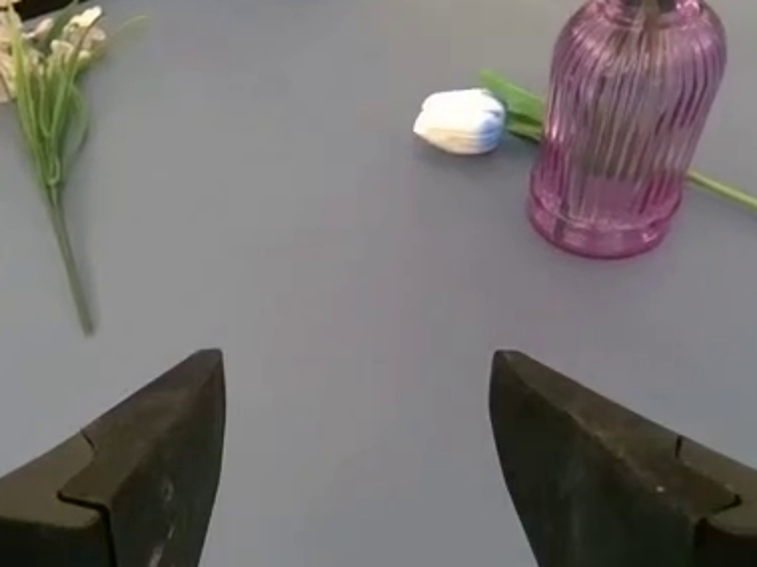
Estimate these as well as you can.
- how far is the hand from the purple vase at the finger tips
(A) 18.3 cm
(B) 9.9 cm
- A
